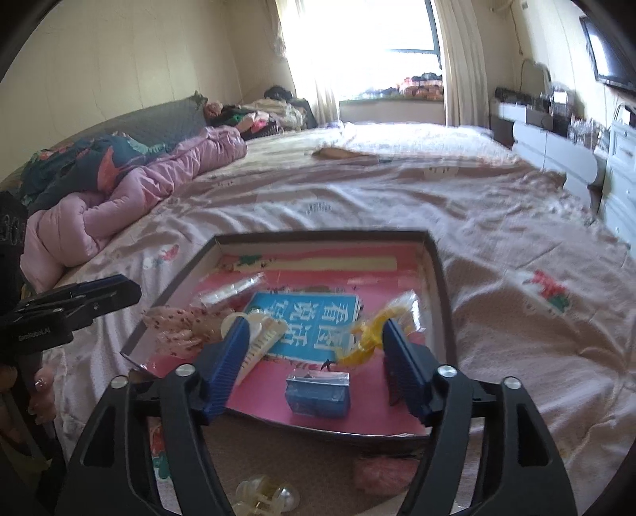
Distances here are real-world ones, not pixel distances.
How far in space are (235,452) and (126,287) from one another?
144 mm

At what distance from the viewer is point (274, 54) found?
205.9cm

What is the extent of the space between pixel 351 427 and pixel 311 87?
2.893m

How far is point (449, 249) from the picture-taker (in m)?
0.255

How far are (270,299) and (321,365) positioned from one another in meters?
0.104

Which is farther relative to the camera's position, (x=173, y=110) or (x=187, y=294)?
(x=173, y=110)

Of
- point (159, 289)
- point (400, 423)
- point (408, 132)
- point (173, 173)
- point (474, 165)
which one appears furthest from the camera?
point (408, 132)

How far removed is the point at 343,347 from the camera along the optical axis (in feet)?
0.667

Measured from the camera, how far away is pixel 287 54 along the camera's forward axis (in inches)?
78.86

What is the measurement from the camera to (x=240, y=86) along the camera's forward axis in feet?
7.905

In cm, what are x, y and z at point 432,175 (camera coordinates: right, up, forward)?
(26.3, 19.2, 48.0)

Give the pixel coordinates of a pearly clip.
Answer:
[262, 496]

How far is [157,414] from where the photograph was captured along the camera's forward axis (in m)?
0.060

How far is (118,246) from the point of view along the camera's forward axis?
515mm

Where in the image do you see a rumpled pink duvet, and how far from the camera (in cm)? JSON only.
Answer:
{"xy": [119, 206], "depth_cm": 61.0}

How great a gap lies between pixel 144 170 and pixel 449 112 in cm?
263.1

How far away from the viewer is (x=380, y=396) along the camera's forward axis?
0.160m

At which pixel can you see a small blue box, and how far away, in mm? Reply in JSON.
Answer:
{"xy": [318, 393], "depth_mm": 143}

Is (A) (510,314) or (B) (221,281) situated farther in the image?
(B) (221,281)

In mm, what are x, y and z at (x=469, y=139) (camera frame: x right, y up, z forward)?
(743, 588, 895)
